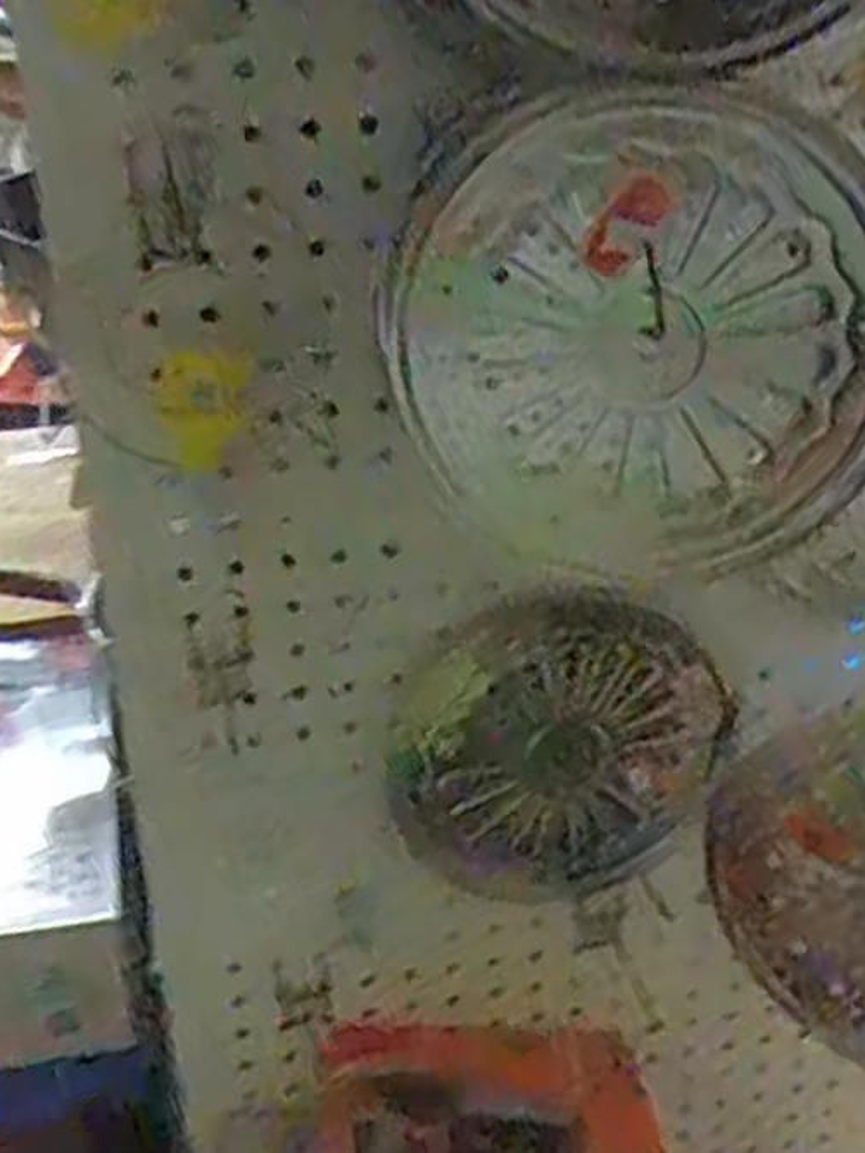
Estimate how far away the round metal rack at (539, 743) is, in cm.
96.0
